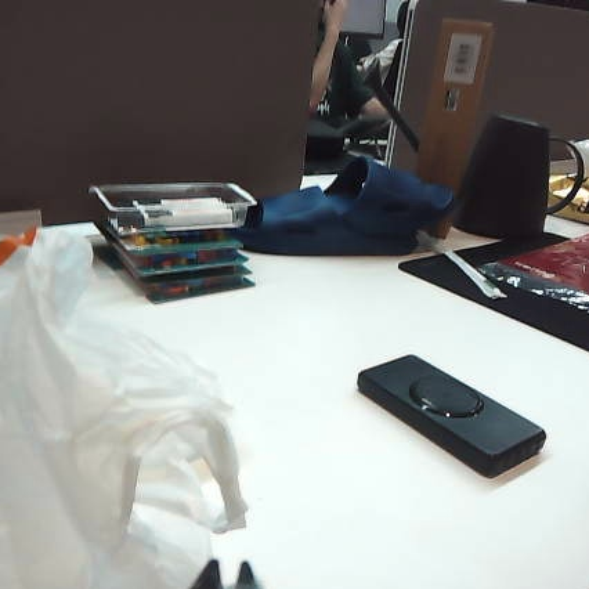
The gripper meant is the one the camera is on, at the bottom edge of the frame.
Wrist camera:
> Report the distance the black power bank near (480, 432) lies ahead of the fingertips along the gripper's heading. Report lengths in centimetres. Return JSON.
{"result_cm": 30.4}
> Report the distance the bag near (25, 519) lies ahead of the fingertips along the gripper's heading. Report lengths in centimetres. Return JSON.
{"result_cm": 12.8}
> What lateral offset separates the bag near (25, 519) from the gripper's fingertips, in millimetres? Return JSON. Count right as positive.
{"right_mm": -102}
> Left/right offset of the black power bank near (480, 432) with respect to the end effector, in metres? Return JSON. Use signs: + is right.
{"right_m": 0.147}
